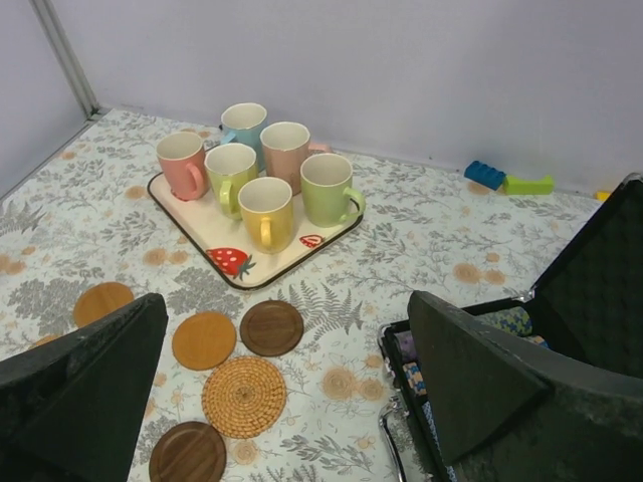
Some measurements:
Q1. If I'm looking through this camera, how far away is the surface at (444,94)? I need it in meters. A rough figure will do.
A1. 0.76 meters

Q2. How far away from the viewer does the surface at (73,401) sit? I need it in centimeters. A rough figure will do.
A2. 8 centimeters

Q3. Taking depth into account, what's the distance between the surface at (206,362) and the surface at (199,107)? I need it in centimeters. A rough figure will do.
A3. 61 centimeters

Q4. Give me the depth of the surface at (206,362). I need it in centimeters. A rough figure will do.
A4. 58 centimeters

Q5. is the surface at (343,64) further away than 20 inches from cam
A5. yes

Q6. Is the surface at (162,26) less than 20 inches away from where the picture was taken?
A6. no

